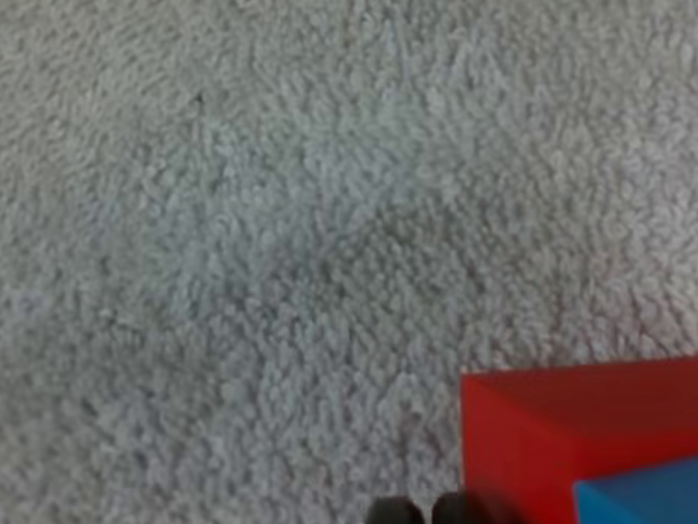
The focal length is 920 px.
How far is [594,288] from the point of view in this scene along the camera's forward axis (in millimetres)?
134

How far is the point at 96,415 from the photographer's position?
144 millimetres

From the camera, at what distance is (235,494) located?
0.14 m

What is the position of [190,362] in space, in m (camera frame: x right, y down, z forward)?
(-0.024, 0.015, 0.142)

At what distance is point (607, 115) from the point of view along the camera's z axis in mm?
133

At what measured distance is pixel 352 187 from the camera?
137mm

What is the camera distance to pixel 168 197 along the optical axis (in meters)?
0.14

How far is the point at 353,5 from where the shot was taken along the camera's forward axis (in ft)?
0.45

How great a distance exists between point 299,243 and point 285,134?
0.02 m

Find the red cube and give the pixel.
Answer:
(562,427)

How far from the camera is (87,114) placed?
142 mm

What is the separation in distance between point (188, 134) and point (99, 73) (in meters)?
0.02

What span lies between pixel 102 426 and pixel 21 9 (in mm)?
64

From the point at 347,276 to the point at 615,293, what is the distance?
0.04 metres

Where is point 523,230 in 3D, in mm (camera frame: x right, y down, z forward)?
(26, -5, 135)
